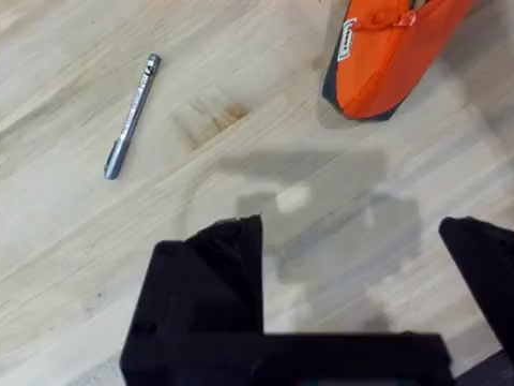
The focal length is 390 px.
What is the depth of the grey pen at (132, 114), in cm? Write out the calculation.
True size ≈ 14.3 cm
Opposite edges: (108, 179), (155, 55)
Apparent size = √((155 − 108)² + (179 − 55)²) = 133 px
Distance = focal length × true size ÷ apparent size = 390 × 14.3 ÷ 133 = 41.9 cm
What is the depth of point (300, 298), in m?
0.42
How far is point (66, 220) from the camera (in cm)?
43.4
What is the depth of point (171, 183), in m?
0.43
